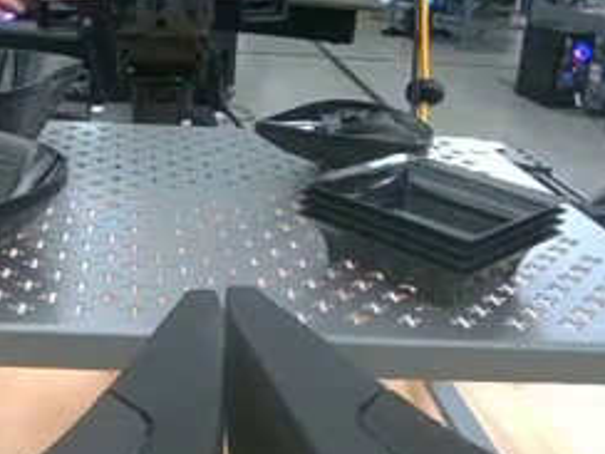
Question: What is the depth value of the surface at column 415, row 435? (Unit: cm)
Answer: roughly 7.0cm

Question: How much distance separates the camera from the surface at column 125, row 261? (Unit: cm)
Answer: roughly 24.9cm

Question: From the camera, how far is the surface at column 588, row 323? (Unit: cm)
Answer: roughly 25.1cm

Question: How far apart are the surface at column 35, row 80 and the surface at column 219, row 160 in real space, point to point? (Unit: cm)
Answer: roughly 9.0cm

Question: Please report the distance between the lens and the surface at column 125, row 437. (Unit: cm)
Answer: roughly 6.4cm

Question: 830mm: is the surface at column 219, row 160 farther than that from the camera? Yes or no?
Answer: no

